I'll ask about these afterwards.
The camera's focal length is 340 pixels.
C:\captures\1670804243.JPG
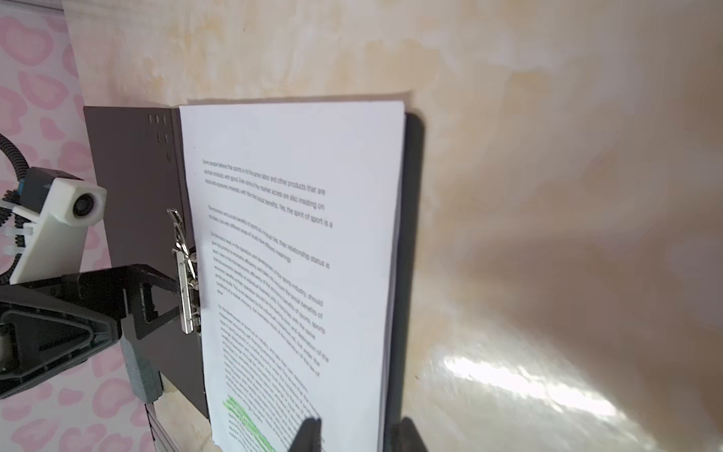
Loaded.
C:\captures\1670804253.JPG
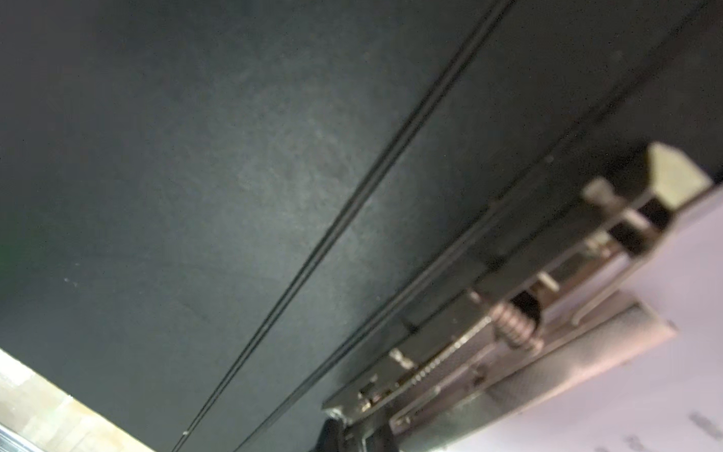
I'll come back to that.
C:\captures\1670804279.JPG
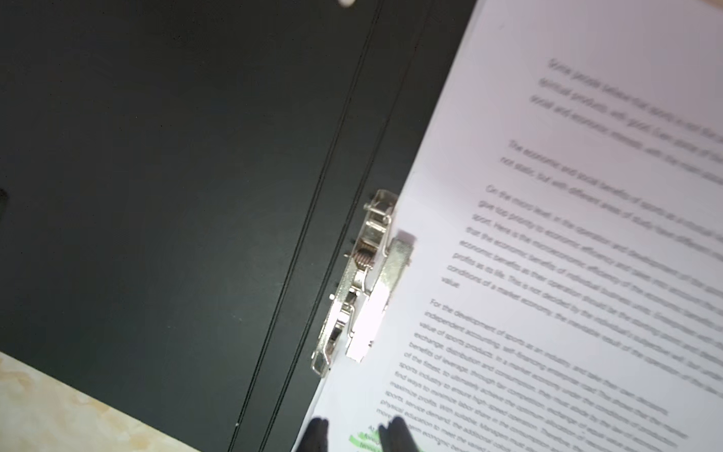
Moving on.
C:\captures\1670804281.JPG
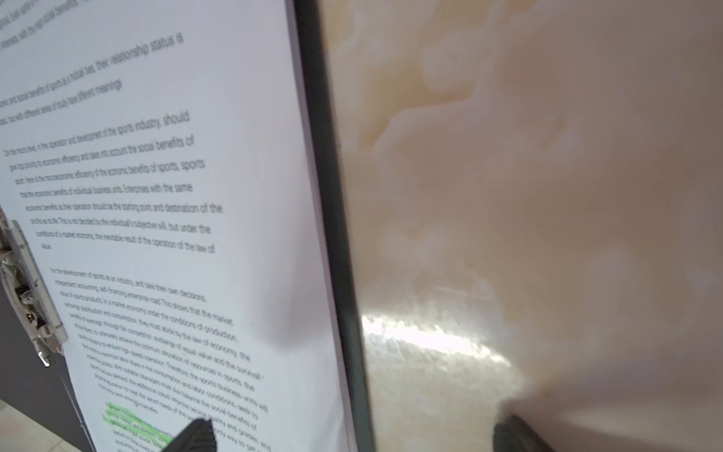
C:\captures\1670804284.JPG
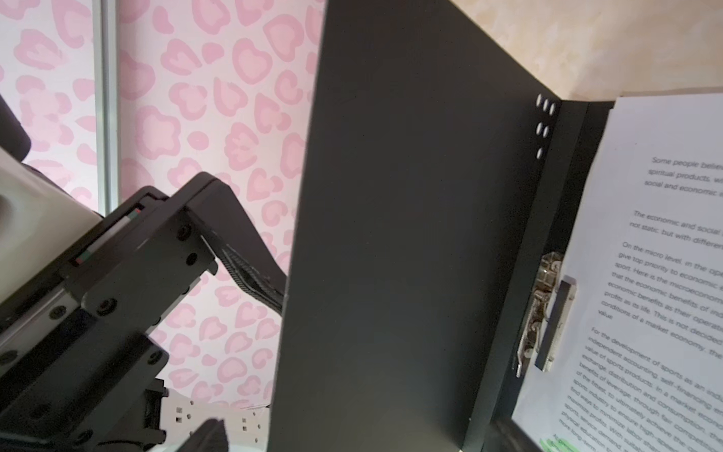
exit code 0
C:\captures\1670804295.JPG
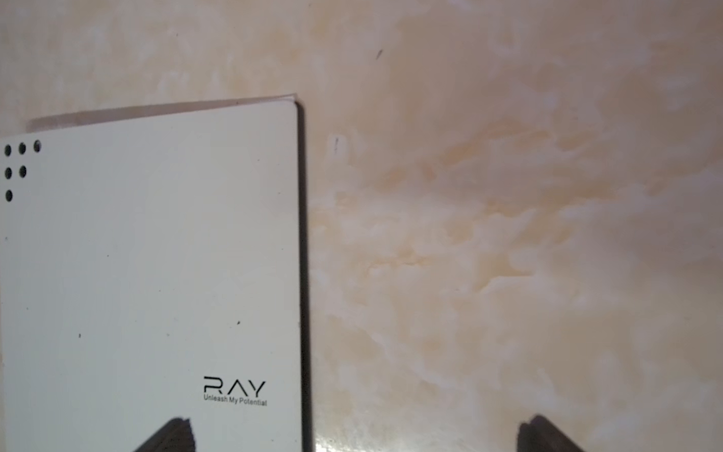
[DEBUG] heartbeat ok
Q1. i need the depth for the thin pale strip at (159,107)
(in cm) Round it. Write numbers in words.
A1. Twenty-two centimetres

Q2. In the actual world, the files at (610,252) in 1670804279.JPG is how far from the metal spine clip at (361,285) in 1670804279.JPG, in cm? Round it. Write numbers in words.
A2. Twelve centimetres

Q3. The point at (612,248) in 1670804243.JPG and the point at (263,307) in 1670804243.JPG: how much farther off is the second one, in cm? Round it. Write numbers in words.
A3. Thirteen centimetres

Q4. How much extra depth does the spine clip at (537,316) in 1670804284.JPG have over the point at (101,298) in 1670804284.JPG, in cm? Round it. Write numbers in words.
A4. Fifteen centimetres

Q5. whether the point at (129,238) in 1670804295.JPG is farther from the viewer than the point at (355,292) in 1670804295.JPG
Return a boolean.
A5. True

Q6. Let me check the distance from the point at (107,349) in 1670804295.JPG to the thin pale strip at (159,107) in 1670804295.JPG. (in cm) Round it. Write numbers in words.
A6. Sixteen centimetres

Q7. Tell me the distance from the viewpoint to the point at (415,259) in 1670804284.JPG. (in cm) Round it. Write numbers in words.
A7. Fifteen centimetres

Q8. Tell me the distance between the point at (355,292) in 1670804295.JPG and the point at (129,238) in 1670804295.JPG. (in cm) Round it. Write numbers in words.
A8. Sixteen centimetres

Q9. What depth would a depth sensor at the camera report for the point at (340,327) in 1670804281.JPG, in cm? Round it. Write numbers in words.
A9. Eleven centimetres

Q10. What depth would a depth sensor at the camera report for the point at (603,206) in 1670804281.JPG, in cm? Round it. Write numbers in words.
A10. Seven centimetres

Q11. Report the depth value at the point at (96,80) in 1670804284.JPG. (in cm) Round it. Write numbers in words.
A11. Fifty-four centimetres

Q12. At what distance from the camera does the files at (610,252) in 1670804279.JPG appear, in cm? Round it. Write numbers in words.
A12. Sixteen centimetres

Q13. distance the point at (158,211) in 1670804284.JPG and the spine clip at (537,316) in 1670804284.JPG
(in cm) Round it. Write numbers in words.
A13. Twenty-seven centimetres

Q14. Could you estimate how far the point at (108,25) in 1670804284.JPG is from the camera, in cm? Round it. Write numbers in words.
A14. Fifty-two centimetres

